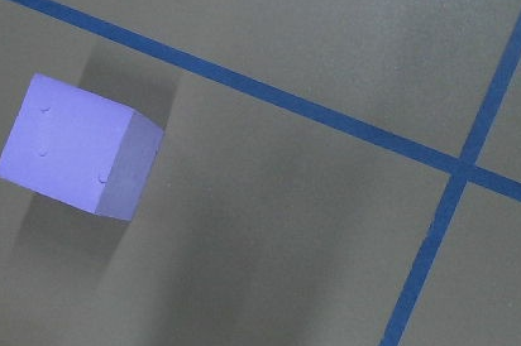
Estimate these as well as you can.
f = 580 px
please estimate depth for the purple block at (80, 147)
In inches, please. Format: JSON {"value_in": 12.1}
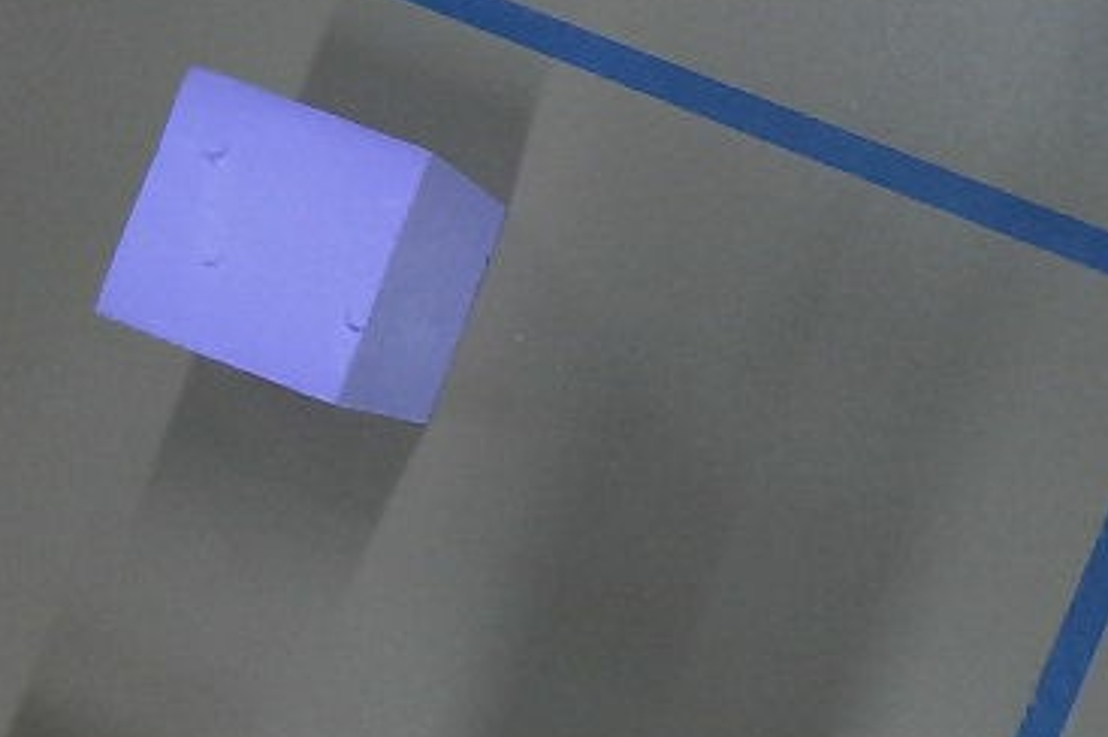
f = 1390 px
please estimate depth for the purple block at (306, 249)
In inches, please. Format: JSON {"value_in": 12.0}
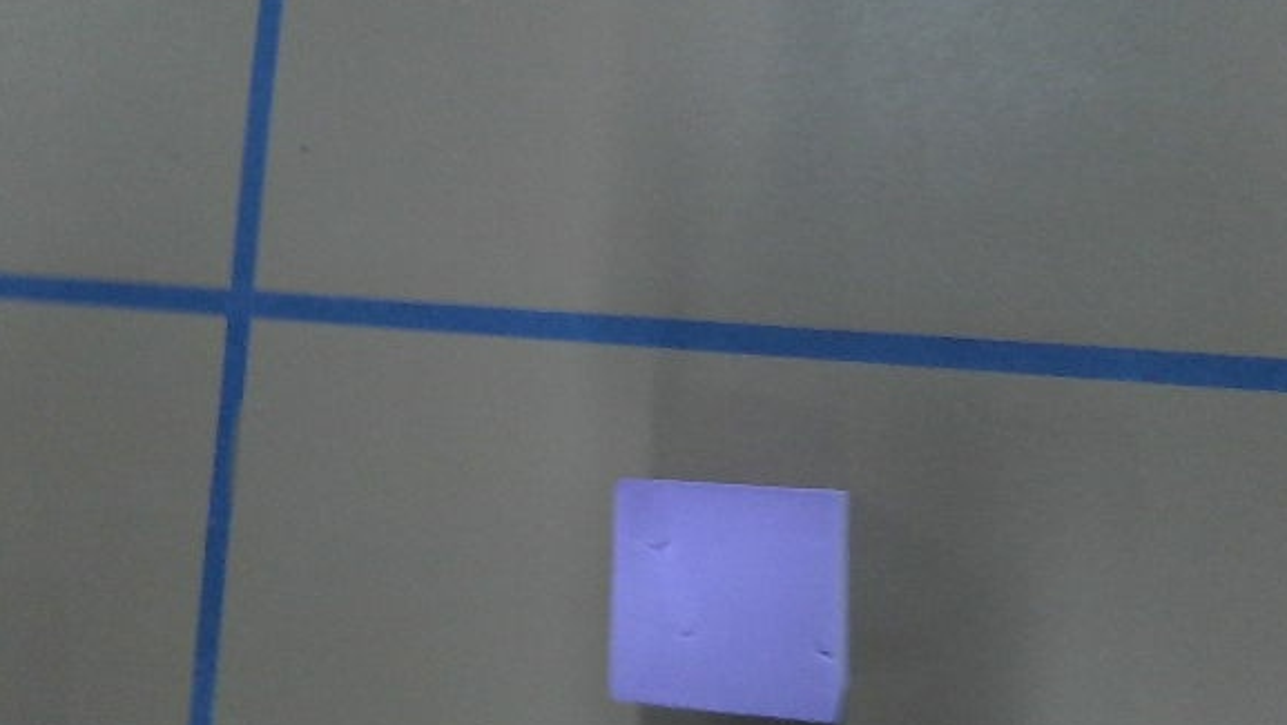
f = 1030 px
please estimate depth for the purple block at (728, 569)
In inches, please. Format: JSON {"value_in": 9.5}
